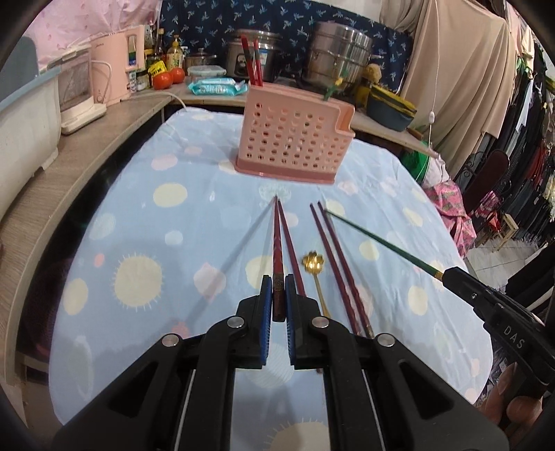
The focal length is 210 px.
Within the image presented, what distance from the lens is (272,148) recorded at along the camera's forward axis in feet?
1.044

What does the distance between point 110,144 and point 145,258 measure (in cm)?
24.2

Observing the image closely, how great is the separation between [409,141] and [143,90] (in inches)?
44.19

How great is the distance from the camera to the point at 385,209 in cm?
36.6

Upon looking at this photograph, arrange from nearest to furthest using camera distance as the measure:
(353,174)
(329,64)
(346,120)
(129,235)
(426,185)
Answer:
1. (129,235)
2. (346,120)
3. (353,174)
4. (329,64)
5. (426,185)

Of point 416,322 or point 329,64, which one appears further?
point 329,64

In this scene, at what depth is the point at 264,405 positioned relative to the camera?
141mm

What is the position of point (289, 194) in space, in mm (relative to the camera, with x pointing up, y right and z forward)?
(49, 18, 334)

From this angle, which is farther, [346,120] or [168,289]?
[346,120]

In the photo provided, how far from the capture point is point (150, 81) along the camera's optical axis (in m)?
0.600

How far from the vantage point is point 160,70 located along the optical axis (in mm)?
655

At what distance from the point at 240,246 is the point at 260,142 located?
16.4cm

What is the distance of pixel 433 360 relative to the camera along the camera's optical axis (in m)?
0.185

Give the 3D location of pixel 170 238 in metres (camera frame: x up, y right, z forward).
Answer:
(-0.016, -0.131, 0.236)

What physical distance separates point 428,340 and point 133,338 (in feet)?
1.165

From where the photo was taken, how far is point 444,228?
0.396 meters

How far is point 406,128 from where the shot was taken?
0.772m

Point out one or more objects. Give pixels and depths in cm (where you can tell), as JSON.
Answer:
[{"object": "gold flower spoon", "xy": [313, 264], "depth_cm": 24.9}, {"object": "wooden counter", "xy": [87, 149]}, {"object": "blue spotted tablecloth", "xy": [146, 222], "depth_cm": 24.0}, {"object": "pink kettle", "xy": [118, 69]}, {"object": "dark red chopstick", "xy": [276, 239]}, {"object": "pink perforated utensil holder", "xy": [295, 146], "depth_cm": 31.8}]
